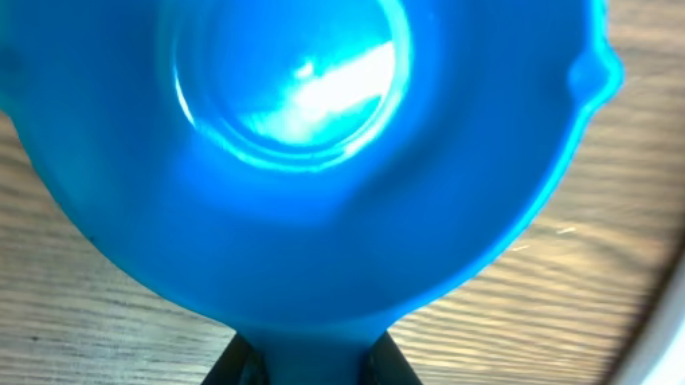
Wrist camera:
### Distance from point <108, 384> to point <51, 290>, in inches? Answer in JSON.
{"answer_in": 1.6}

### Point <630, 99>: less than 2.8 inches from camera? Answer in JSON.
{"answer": false}

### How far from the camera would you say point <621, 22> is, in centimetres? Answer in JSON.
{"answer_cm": 15.2}

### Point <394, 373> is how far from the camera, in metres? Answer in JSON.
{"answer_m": 0.069}

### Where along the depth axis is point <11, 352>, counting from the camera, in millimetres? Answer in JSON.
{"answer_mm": 142}

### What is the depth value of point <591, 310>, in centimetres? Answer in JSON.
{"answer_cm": 19.2}

